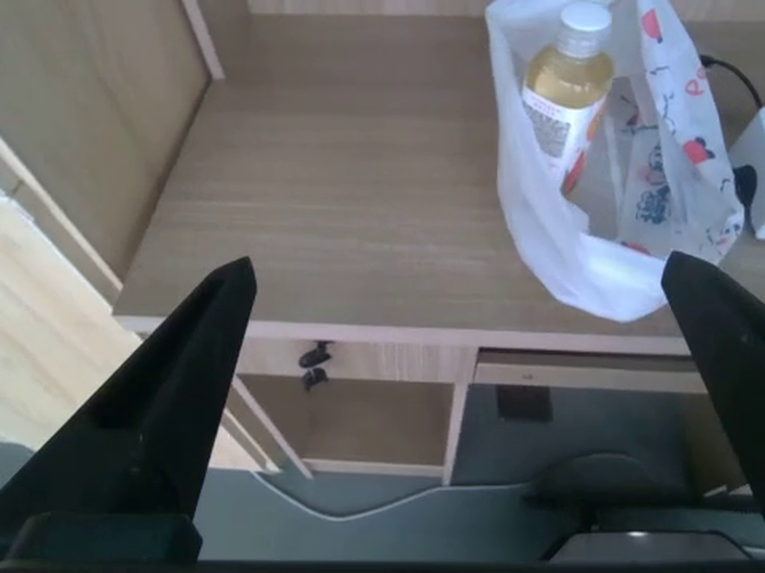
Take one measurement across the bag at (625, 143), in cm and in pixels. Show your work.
Real size ≈ 20.4 cm
Endpoints: (497, 177), (718, 120)
Apparent size = sqrt((718 - 497)^2 + (177 - 120)^2) = 228 px
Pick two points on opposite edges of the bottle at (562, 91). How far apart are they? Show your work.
Real size ≈ 5.9 cm
Endpoints: (527, 80), (601, 105)
Apparent size = sqrt((601 - 527)^2 + (105 - 80)^2) = 78 px
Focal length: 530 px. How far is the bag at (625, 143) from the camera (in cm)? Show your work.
Depth = focal length * real size / apparent size = 530 * 20.4 / 228 = 47.4 cm
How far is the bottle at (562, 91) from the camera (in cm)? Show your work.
Depth = focal length * real size / apparent size = 530 * 5.9 / 78 = 40.1 cm
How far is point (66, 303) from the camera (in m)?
0.50
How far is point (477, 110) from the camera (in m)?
0.58
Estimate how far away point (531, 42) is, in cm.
49.0
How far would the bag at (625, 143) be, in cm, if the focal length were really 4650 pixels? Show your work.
Depth = focal length * real size / apparent size = 4650 * 20.4 / 228 = 416.1 cm
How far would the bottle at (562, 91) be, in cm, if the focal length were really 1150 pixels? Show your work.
Depth = focal length * real size / apparent size = 1150 * 5.9 / 78 = 87.0 cm
